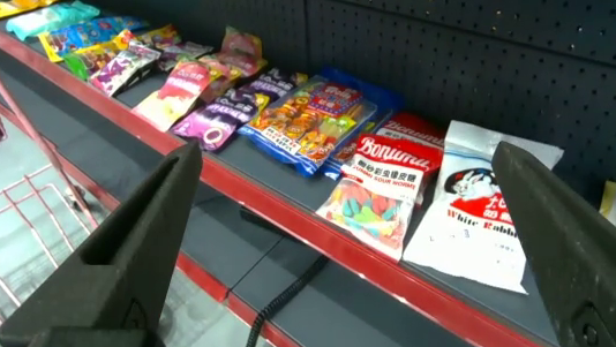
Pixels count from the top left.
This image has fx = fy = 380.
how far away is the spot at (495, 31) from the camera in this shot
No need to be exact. 51 cm or so.
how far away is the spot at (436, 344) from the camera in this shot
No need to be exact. 76 cm or so.
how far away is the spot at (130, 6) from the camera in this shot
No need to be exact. 105 cm or so.
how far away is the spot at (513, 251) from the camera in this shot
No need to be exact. 43 cm or so.
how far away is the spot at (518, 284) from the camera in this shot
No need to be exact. 42 cm or so.
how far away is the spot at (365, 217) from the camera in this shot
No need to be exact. 49 cm or so.
